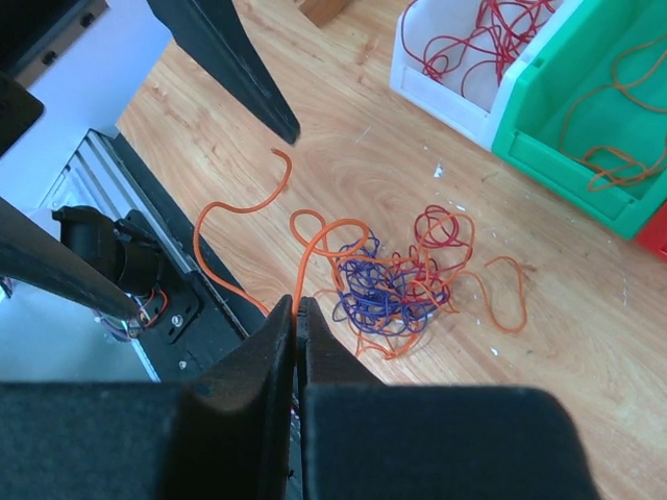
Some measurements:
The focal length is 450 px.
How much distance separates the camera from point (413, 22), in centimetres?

approximately 37.3 centimetres

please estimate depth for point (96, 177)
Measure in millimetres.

approximately 681 millimetres

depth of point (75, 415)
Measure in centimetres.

approximately 3.1 centimetres

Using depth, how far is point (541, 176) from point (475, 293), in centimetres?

approximately 10.7 centimetres

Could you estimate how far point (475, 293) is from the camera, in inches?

approximately 15.0 inches

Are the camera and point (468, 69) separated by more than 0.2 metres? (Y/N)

Y

